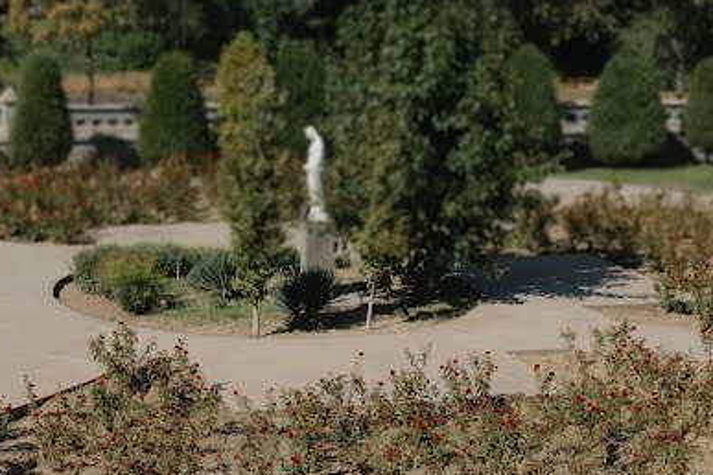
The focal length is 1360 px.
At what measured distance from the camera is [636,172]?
35.8 metres

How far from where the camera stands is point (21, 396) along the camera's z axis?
1289 cm

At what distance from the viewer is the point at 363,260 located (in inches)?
659

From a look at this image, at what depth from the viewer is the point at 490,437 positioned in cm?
1135

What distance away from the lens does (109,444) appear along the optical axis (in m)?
10.9

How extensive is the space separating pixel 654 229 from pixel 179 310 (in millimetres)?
7458

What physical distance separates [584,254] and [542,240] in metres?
0.71

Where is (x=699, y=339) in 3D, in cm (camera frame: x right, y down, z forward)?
(397, 120, 1623)

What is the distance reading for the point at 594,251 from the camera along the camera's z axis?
73.2 ft

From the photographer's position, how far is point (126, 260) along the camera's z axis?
698 inches

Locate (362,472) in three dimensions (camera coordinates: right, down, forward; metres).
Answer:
(0.04, 1.95, 11.32)

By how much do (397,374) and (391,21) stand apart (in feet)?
18.3

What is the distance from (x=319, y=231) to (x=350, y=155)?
1.09 m

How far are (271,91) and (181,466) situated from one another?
252 inches

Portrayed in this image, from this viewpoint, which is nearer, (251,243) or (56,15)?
(251,243)

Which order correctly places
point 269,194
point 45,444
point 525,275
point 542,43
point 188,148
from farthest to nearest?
point 542,43
point 188,148
point 525,275
point 269,194
point 45,444

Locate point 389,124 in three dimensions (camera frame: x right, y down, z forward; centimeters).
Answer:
(39, -137, 1666)

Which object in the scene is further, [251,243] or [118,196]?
[118,196]

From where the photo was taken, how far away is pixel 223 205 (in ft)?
51.9

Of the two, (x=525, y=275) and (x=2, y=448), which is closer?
(x=2, y=448)

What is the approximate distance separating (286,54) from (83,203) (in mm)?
11119

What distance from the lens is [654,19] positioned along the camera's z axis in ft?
146

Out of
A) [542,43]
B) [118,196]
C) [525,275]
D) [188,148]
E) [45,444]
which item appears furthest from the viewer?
[542,43]
